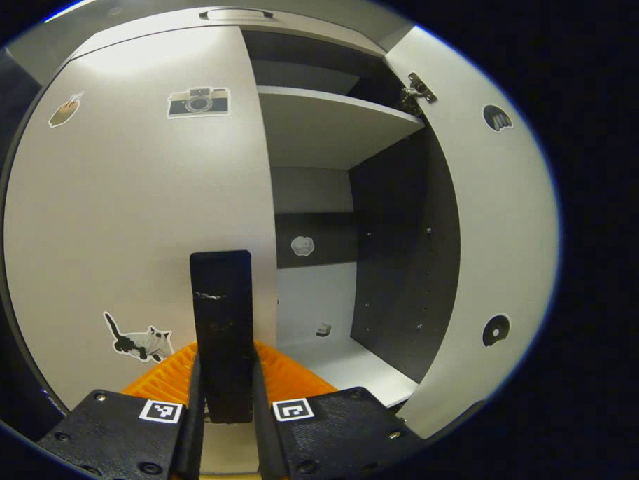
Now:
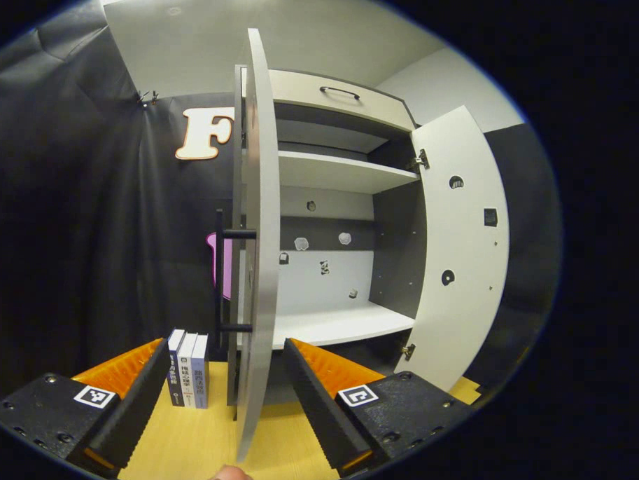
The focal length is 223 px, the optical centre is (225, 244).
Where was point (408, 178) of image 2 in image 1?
[406, 125]
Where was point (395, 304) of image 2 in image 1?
[392, 351]
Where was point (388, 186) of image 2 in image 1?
[373, 149]
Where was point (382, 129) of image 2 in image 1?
[344, 64]
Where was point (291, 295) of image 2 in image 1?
hidden
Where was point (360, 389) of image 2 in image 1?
on the gripper
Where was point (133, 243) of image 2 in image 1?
hidden
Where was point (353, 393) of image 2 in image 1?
on the gripper
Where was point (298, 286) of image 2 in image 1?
hidden
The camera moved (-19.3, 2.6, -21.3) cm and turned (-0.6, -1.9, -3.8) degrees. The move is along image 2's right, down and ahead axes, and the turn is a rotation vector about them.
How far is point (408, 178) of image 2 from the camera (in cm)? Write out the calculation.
In image 1: (406, 125)
Lens distortion: too large to triangulate
Depth ~ 38.0 cm
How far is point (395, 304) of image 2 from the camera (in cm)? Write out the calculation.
In image 1: (392, 351)
Lens distortion: too large to triangulate
Depth ~ 45.9 cm
